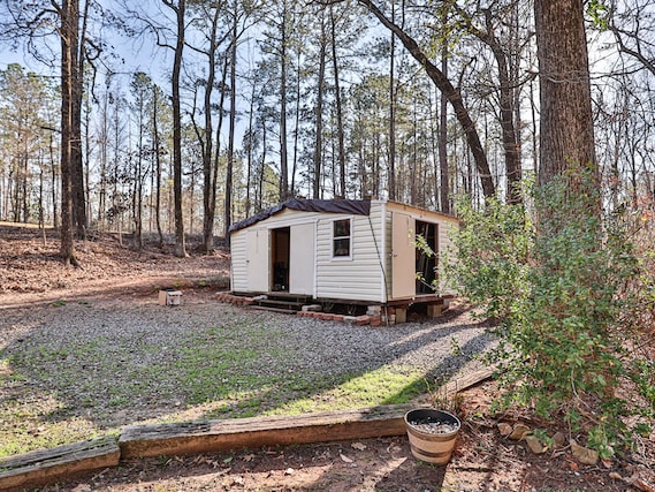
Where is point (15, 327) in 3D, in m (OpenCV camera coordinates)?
(-4.62, 1.21, 5.40)

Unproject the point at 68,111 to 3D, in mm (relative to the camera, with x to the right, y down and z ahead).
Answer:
(-6810, -3541, 9601)

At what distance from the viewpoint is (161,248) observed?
53.2ft

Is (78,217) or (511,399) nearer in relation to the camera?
(511,399)

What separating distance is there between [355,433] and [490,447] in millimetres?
839

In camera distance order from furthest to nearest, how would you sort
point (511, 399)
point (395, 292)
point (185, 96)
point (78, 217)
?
1. point (185, 96)
2. point (78, 217)
3. point (395, 292)
4. point (511, 399)

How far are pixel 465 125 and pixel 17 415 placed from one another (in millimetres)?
7058

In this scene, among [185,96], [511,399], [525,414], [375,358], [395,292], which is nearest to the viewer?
[511,399]

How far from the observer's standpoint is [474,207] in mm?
2922

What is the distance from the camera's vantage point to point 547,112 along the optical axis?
3130 millimetres

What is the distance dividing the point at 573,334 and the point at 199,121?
1863cm

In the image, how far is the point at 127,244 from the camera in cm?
1532

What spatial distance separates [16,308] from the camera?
6681 millimetres

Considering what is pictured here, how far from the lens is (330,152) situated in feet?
68.7

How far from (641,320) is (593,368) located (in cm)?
60

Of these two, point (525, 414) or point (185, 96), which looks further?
point (185, 96)

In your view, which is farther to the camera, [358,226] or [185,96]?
[185,96]

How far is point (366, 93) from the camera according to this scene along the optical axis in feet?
54.5

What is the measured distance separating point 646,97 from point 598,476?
466cm

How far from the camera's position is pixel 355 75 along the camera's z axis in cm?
1606

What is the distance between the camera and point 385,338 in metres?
5.44

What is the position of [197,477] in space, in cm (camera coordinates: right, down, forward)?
(-69, 123, 195)

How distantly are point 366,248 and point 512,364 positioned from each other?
4.56 metres
